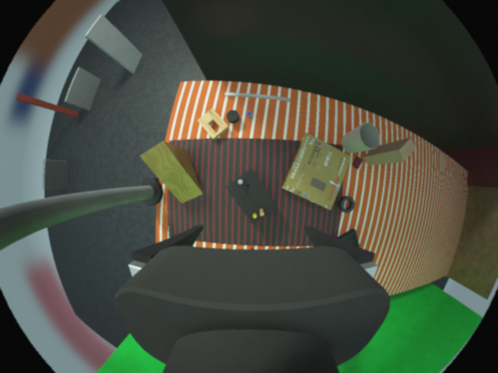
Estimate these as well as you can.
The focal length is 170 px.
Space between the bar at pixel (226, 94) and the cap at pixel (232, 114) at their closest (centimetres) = 5.8
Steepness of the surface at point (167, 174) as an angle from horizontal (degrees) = 43
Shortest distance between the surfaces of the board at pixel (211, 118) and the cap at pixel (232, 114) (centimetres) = 1.1
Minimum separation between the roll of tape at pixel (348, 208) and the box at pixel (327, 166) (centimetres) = 2.6
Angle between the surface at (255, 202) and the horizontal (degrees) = 0
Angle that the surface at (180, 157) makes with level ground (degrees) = 90
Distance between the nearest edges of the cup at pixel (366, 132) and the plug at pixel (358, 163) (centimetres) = 1.3
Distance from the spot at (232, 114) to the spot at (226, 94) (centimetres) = 8.5
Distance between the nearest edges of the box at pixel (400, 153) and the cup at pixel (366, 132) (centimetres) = 3.0
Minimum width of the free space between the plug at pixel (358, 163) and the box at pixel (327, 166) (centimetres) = 2.5
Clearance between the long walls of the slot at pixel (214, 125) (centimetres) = 2.1
